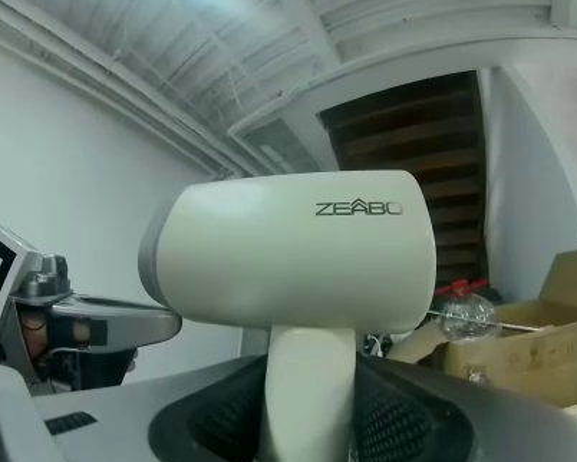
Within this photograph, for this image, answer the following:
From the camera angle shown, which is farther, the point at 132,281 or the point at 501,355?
the point at 132,281

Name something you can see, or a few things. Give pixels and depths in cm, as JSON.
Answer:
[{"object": "white hair dryer", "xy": [296, 263], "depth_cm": 8.1}]

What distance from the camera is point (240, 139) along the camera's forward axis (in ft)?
6.39

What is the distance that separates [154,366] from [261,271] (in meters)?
2.23

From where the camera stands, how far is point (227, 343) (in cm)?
229.8

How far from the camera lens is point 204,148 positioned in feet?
6.66

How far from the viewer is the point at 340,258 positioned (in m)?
0.08

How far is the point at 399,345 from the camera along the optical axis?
853mm

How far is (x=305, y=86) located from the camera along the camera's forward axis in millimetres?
1447

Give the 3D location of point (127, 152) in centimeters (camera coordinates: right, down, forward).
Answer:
(-147.9, -72.7, 172.9)

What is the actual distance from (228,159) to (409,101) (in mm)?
1783

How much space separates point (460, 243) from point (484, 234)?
302 mm

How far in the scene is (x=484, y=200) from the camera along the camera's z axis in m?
1.51

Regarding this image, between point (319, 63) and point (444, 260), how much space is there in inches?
92.12

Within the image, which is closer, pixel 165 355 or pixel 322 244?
pixel 322 244

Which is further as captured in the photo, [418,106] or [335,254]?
[418,106]

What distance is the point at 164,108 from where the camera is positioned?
61.08 inches

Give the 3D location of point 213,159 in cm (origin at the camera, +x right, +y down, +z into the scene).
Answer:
(-85.6, -80.6, 238.2)
